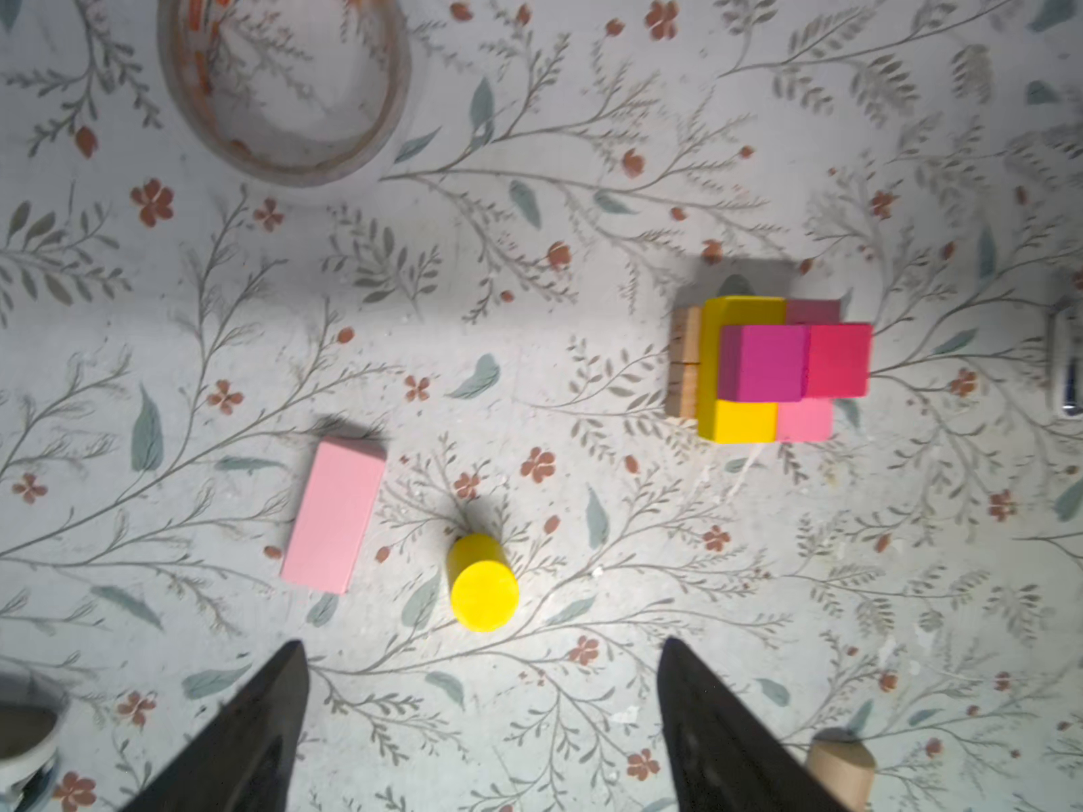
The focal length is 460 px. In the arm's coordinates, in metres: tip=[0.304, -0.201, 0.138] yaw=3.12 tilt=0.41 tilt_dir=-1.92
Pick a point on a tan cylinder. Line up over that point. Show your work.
Tan cylinder: pixel (841, 770)
Where the gripper would land: (440, 499)
Gap right in the picture ≈ 0.218 m
Gap up in the picture ≈ -0.150 m
Picture right, in the arm's axes = (cos(yaw), sin(yaw)) = (cos(3.12), sin(3.12)) = (-1.000, 0.022)
Picture up, in the arm's axes = (-sin(yaw), cos(yaw)) = (-0.022, -1.000)
Move = gap right × picture right + gap up × picture up = 0.218 × (-1.000, 0.022) + (-0.150) × (-0.022, -1.000) = (-0.215, 0.155) m
Target = tip + move = (0.304, -0.201) + (-0.215, 0.155) = (0.089, -0.046) m
Distance to move = √((-0.215)² + 0.155²) = 0.265 m
Lined up already (within 0.02 m)? 0.265 ≥ 0.02, so no
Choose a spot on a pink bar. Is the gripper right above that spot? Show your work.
Pink bar: pixel (333, 515)
Where the gripper would land: (440, 499)
Gap right in the picture ≈ -0.047 m
Gap up in the picture ≈ -0.001 m
Picture right, in the arm's axes = (cos(yaw), sin(yaw)) = (cos(3.12), sin(3.12)) = (-1.000, 0.022)
Picture up, in the arm's axes = (-sin(yaw), cos(yaw)) = (-0.022, -1.000)
Move = gap right × picture right + gap up × picture up = -0.047 × (-1.000, 0.022) + (-0.001) × (-0.022, -1.000) = (0.047, 0.000) m
Target = tip + move = (0.304, -0.201) + (0.047, 0.000) = (0.351, -0.201) m
Distance to move = √(0.047² + 0.000²) = 0.047 m
Lined up (within 0.02 m)? 0.047 ≥ 0.02, so no
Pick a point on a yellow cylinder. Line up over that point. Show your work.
Yellow cylinder: pixel (483, 584)
Where the gripper would land: (440, 499)
Gap right in the picture ≈ 0.017 m
Gap up in the picture ≈ -0.028 m
Picture right, in the arm's axes = (cos(yaw), sin(yaw)) = (cos(3.12), sin(3.12)) = (-1.000, 0.022)
Picture up, in the arm's axes = (-sin(yaw), cos(yaw)) = (-0.022, -1.000)
Move = gap right × picture right + gap up × picture up = 0.017 × (-1.000, 0.022) + (-0.028) × (-0.022, -1.000) = (-0.016, 0.028) m
Target = tip + move = (0.304, -0.201) + (-0.016, 0.028) = (0.288, -0.173) m
Distance to move = √((-0.016)² + 0.028²) = 0.032 m
Lined up already (within 0.02 m)? 0.032 ≥ 0.02, so no
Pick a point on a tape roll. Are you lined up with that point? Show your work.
Tape roll: pixel (394, 105)
Where the gripper would land: (440, 499)
Gap right in the picture ≈ -0.017 m
Gap up in the picture ≈ 0.152 m
Picture right, in the arm's axes = (cos(yaw), sin(yaw)) = (cos(3.12), sin(3.12)) = (-1.000, 0.022)
Picture up, in the arm's axes = (-sin(yaw), cos(yaw)) = (-0.022, -1.000)
Move = gap right × picture right + gap up × picture up = -0.017 × (-1.000, 0.022) + 0.152 × (-0.022, -1.000) = (0.014, -0.152) m
Target = tip + move = (0.304, -0.201) + (0.014, -0.152) = (0.318, -0.353) m
Distance to move = √(0.014² + (-0.152)²) = 0.153 m
Lined up (within 0.02 m)? 0.153 ≥ 0.02, so no
